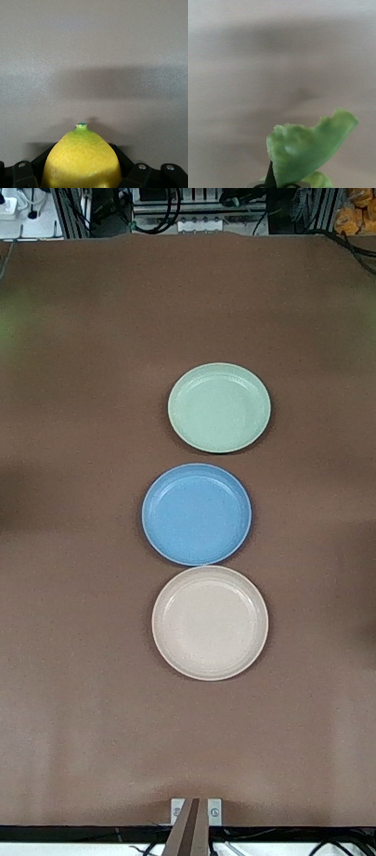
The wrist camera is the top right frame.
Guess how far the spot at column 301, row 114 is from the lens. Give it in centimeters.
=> 23.0 cm
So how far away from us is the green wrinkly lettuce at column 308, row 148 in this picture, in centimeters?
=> 13.0 cm
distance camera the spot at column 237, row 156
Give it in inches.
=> 10.8 in
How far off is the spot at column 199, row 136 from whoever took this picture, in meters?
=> 0.277 m
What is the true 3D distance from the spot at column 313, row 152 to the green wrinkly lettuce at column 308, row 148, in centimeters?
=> 0.5 cm
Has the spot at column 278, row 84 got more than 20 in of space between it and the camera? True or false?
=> false
